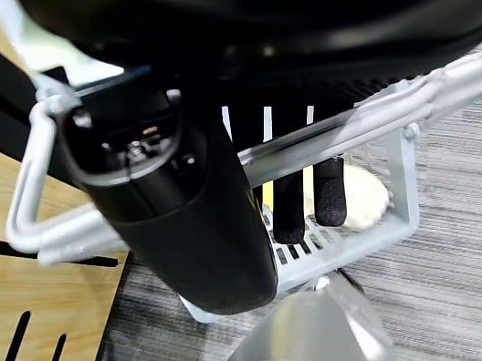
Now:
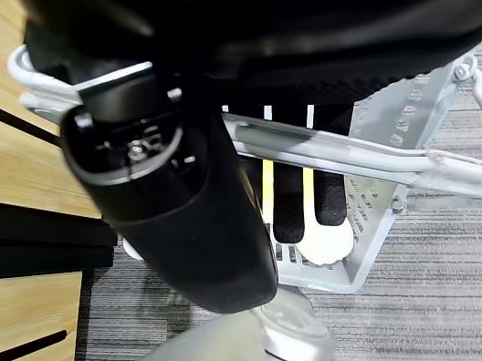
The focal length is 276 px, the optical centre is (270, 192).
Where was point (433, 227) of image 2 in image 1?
[451, 239]
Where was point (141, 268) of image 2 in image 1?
hidden
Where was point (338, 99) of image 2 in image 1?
on the gripper
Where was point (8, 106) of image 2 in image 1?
hidden
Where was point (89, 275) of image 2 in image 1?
hidden
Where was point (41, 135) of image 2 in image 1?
hidden
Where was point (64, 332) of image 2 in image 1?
[117, 262]
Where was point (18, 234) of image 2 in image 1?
hidden
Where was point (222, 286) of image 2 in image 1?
on the gripper
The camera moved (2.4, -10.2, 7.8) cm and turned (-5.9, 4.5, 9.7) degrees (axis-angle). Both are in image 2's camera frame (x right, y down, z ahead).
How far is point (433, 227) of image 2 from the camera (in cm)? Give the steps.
Same point in image 1: (451, 239)
Lens distortion: small
Corrected for the turn = (451, 239) rotated by (5.9, -4.5, -9.7) degrees = (423, 181)
Disparity in y = 181 − 227 = -46 px
Pixels from centre = 181 − 192 = -11 px
Depth = (focal length × move down − pixels from centre × move ahead) ÷ disparity = (276 × (-10.2) − (-11) × 7.8) ÷ (-46) = (-2815.2 − (-85.8)) ÷ (-46) = -2729.4 ÷ (-46) = 59.3 cm
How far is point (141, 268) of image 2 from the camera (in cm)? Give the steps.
Same point in image 1: hidden, so can't triangulate
Depth ≈ 60.7 cm
